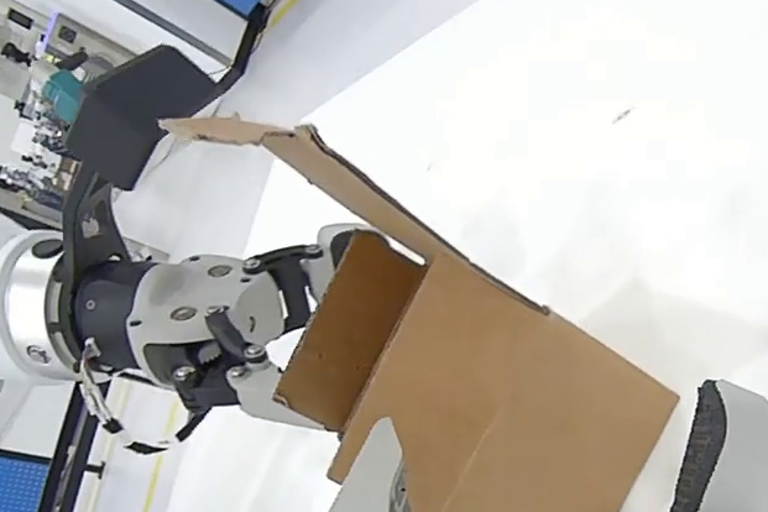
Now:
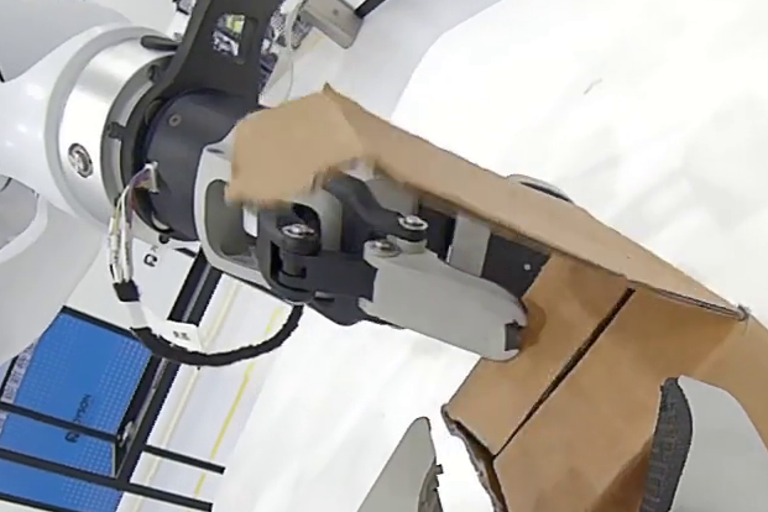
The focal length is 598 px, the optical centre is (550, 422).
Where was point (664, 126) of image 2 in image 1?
[495, 192]
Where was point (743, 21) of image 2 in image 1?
[543, 97]
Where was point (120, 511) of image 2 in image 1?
out of view
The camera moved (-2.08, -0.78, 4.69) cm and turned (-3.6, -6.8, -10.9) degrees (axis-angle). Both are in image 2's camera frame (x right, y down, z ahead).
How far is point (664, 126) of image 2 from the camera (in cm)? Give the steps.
In image 1: (495, 192)
Lens distortion: too large to triangulate
Estimated depth: about 29.2 cm
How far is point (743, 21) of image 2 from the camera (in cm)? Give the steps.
In image 1: (543, 97)
Lens distortion: too large to triangulate
Estimated depth: about 27.3 cm
